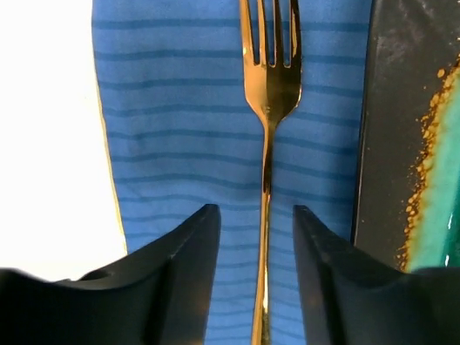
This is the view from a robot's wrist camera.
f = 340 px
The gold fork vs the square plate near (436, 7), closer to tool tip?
the gold fork
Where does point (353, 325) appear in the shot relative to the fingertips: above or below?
below
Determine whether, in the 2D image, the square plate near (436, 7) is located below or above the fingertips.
above
